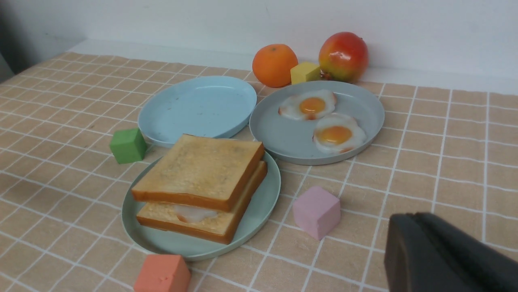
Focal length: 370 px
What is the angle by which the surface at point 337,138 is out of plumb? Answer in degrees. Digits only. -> 88
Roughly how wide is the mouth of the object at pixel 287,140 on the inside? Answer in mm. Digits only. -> 174
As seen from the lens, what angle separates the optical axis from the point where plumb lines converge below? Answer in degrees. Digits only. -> 51
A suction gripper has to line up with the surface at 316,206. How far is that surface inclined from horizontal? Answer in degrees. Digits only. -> 2
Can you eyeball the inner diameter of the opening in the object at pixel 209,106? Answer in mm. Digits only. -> 173
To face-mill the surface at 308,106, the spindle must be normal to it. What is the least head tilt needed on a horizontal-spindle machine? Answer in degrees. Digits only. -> 82
